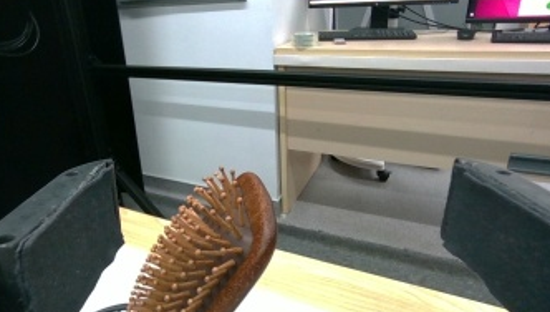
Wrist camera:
How far off is pixel x=146, y=100 from whoever took this picture in metres? -> 1.65
Straight-line distance, pixel x=217, y=201 to pixel x=143, y=19 in metres? -> 1.51
How far is pixel x=426, y=259 from me, looking through this camera in metres? -> 1.39
Which has more distance from the camera: pixel x=295, y=113 or pixel x=539, y=131? -> pixel x=295, y=113
